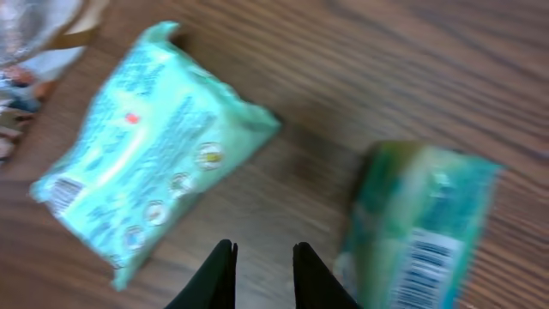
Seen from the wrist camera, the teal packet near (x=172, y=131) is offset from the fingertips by 4.5 cm to the left.
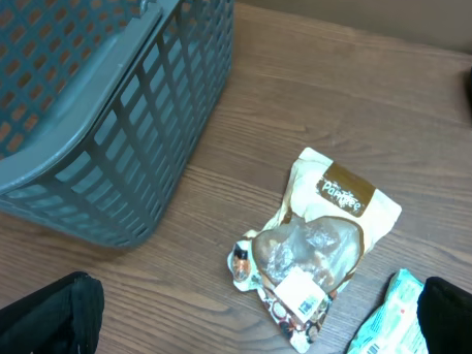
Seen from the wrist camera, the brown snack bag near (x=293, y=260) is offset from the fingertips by 4.2 cm to the right.
